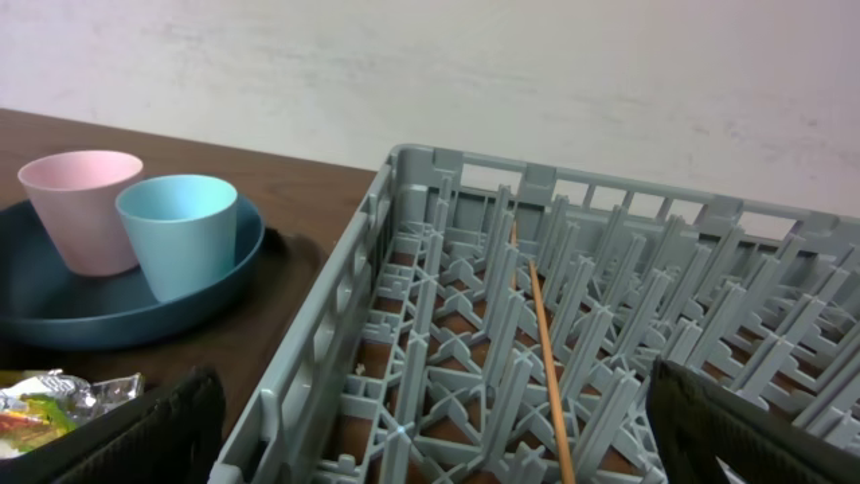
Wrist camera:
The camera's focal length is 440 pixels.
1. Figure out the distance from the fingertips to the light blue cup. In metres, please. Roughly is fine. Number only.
0.31
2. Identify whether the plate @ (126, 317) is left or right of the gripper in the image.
left
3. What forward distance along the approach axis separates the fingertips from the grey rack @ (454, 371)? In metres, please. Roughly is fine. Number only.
0.16
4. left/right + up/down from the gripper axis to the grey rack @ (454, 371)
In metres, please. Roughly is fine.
right by 0.02; down by 0.13
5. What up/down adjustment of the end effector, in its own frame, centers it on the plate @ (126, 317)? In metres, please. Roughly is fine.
down by 0.08
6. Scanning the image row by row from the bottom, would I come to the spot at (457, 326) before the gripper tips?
no
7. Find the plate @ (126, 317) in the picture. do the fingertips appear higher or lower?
lower
